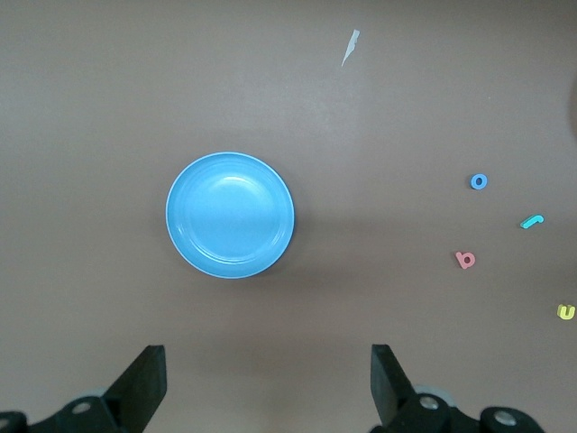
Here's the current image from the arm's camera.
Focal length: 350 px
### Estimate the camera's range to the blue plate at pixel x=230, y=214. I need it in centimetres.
It's 55.2 cm away.

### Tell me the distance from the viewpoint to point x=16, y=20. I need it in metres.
Approximately 0.507 m.

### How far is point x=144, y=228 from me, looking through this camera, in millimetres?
565 mm, roughly.

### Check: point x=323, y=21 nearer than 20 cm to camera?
No

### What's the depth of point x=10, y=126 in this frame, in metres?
0.535 m, roughly.

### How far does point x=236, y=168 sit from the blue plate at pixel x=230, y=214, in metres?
0.073 m

